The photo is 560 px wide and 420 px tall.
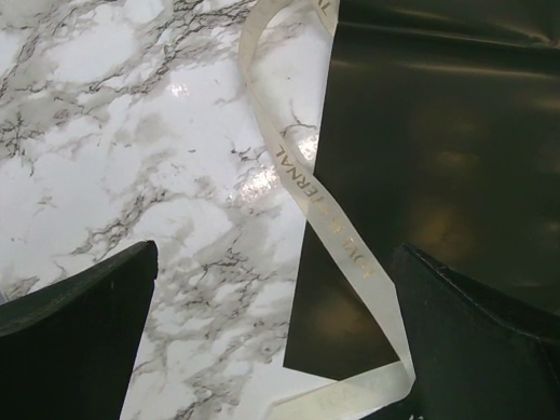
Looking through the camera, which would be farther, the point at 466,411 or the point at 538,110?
the point at 538,110

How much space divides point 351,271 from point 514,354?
0.781 feet

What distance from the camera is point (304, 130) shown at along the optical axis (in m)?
0.303

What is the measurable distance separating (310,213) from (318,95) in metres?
0.084

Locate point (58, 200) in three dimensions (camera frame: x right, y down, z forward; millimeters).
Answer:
(-183, -8, 353)

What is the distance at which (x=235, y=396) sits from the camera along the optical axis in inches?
13.29

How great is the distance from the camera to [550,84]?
26.4 centimetres

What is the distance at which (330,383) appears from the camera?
31.9 cm

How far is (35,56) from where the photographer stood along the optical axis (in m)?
0.343

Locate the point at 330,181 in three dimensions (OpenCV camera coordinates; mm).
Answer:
(36, -20, 302)

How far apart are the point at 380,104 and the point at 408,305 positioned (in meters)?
0.189

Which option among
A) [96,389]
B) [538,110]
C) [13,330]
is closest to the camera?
[13,330]

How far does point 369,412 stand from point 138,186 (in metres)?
0.247

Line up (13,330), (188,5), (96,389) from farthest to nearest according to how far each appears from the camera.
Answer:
(188,5), (96,389), (13,330)

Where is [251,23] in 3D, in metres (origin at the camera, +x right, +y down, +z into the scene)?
(-0.020, -0.136, 0.303)

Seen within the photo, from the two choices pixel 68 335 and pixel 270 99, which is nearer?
pixel 68 335

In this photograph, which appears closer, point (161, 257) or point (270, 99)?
point (270, 99)

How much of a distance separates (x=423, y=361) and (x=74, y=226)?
1.035 ft

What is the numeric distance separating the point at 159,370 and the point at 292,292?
0.436 ft

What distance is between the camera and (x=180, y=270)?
33.6cm

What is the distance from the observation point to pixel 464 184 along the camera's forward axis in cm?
28.3

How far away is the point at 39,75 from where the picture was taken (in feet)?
1.129

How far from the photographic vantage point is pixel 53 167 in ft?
1.149
